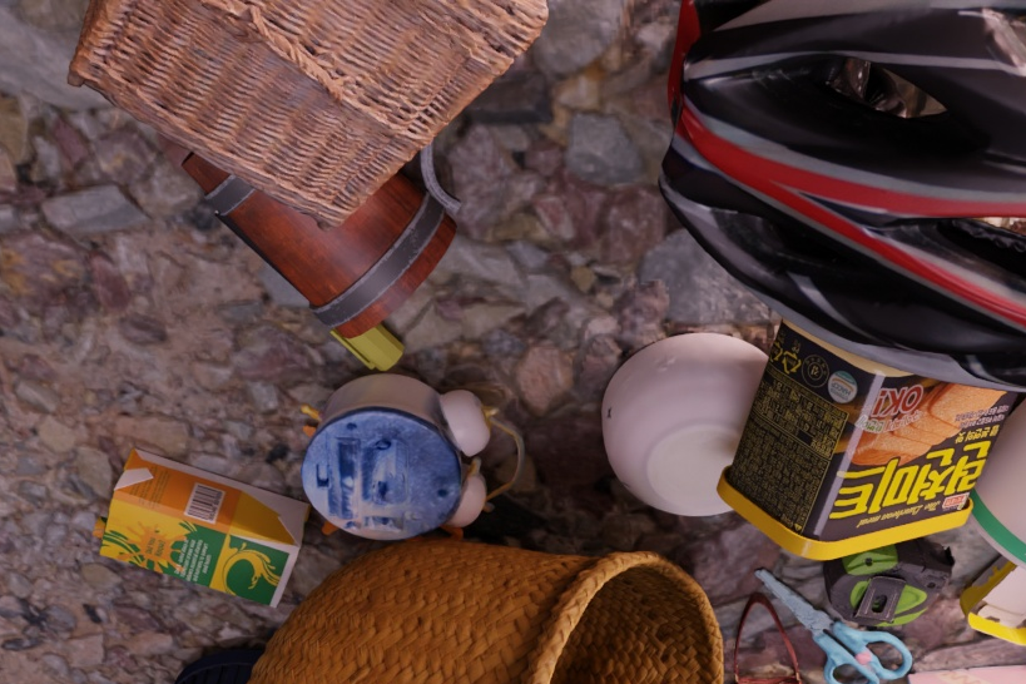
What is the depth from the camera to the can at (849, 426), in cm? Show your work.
Opposite edges: (747, 417), (971, 504)
Actual size parallel to the image plane ≈ 11.8 cm
Apparent size = √((971 − 747)² + (504 − 417)²) = 240 px
Focal length ≈ 1150 px
Depth = focal length × actual size / apparent size = 1150 × 11.8 / 240 = 56.5 cm
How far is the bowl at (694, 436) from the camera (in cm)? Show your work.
Opposite edges: (686, 333), (686, 516)
Actual size parallel to the image plane ≈ 10.0 cm
Apparent size = 516 − 333 = 183 px
Depth = focal length × actual size / apparent size = 1150 × 10.0 / 183 = 62.8 cm
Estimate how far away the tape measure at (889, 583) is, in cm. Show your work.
Opposite edges: (825, 597), (954, 565)
Actual size parallel to the image plane ≈ 8.0 cm
Apparent size = √((954 − 825)² + (597 − 565)²) = 133 px
Depth = focal length × actual size / apparent size = 1150 × 8.0 / 133 = 69.2 cm
